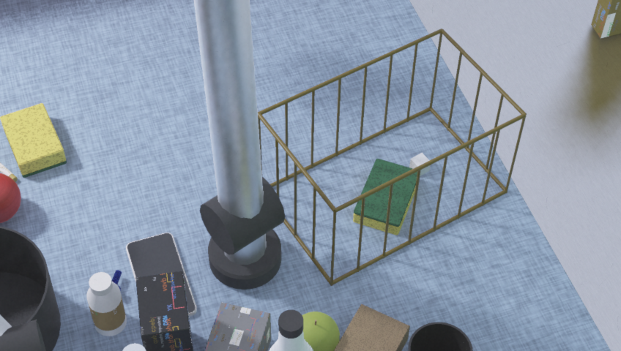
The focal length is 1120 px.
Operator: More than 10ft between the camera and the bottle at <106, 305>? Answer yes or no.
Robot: No
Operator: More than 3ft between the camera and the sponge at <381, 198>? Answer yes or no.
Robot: Yes
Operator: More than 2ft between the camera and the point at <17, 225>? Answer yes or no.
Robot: Yes
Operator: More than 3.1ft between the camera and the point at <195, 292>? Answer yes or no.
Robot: Yes
